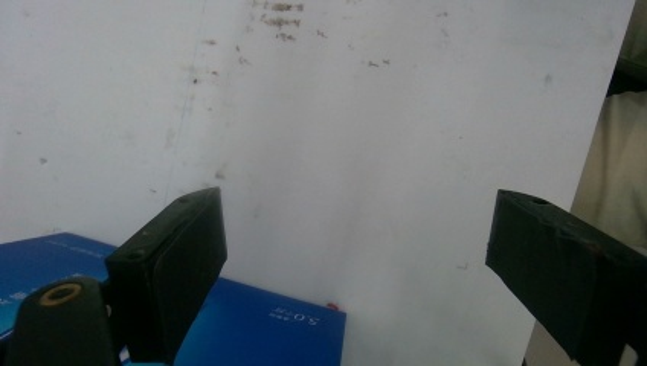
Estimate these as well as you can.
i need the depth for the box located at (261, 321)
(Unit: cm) 21.5 centimetres
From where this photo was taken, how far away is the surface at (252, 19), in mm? 251 millimetres
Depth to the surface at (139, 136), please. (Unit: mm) 267 millimetres
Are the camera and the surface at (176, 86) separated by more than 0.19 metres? yep
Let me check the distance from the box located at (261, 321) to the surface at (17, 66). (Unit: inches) 11.5 inches
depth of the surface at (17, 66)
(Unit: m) 0.276 metres
